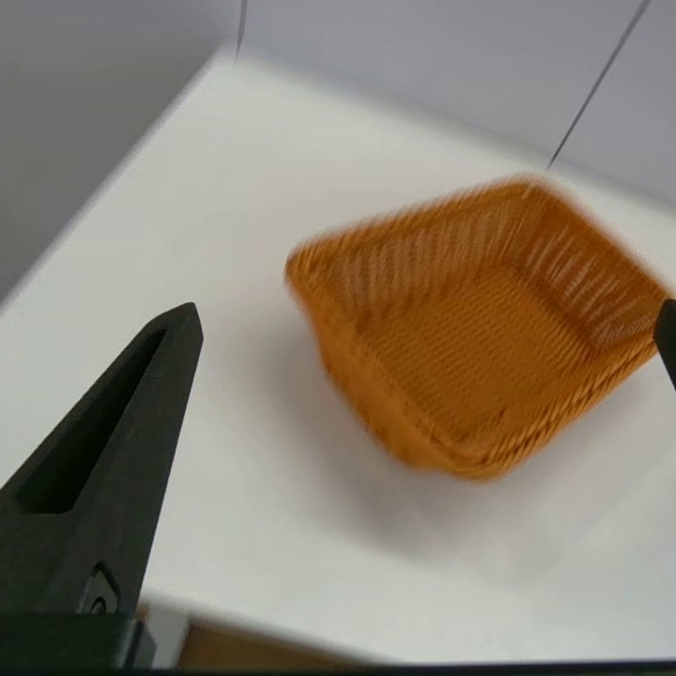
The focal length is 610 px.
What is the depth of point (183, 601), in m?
0.333
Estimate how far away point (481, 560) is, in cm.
40.3
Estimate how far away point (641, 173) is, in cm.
74.6
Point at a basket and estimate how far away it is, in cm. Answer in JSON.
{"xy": [478, 323], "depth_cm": 52.8}
